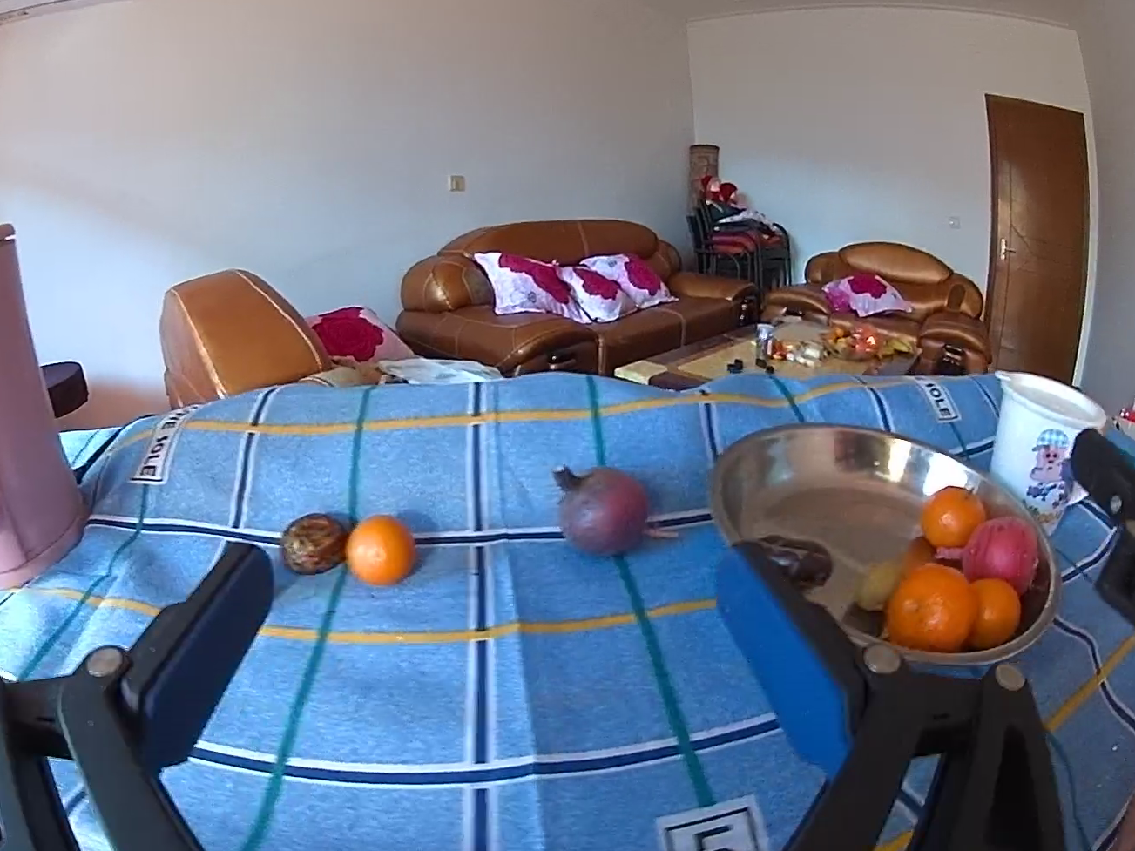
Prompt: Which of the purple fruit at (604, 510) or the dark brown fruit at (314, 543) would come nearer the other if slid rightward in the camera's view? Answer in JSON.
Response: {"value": "the dark brown fruit"}

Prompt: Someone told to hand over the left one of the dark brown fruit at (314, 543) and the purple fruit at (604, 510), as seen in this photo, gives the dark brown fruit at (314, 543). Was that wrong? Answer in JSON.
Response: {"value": "no"}

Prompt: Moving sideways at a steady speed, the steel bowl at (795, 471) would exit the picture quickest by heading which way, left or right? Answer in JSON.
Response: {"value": "right"}

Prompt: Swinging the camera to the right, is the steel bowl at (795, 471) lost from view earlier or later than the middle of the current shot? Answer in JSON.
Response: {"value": "later"}

